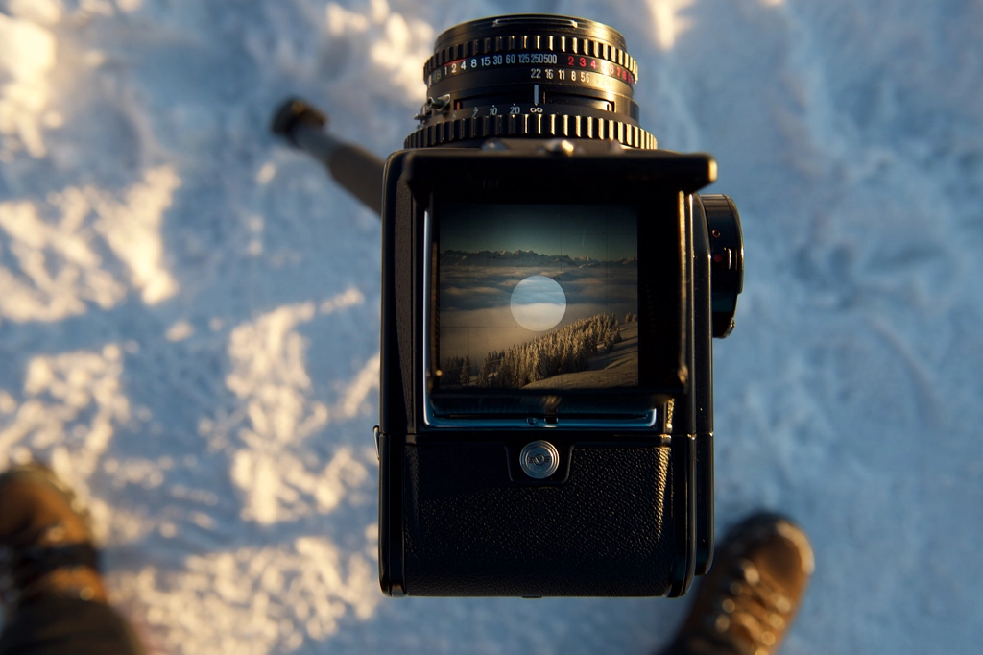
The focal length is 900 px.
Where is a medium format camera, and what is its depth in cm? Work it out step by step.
Position in the image: (545, 326)
Edge pixels: (538, 14), (554, 593)
Apparent size = √((554 − 538)² + (593 − 14)²) = 579 px
Actual size ≈ 16.6 cm
Depth = focal length × actual size ÷ apparent size = 900 × 16.6 ÷ 579 = 25.8 cm
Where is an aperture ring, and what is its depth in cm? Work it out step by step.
Position in the image: (531, 130)
Edge pixels: (407, 137), (655, 137)
Apparent size = 655 − 407 = 248 px
Actual size ≈ 7.4 cm
Depth = focal length × actual size ÷ apparent size = 900 × 7.4 ÷ 248 = 26.9 cm
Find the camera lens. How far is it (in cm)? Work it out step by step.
Position in the image: (530, 84)
Edge pixels: (427, 85), (636, 80)
Apparent size = √((636 − 427)² + (85 − 80)²) = 209 px
Actual size ≈ 6.4 cm
Depth = focal length × actual size ÷ apparent size = 900 × 6.4 ÷ 209 = 27.6 cm
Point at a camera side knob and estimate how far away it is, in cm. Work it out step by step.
Position in the image: (725, 259)
Edge pixels: (722, 195), (728, 334)
Apparent size = √((728 − 722)² + (334 − 195)²) = 139 px
Actual size ≈ 4.2 cm
Depth = focal length × actual size ÷ apparent size = 900 × 4.2 ÷ 139 = 27.2 cm
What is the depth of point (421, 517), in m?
0.26
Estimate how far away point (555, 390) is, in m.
0.24
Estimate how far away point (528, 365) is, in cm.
24.8
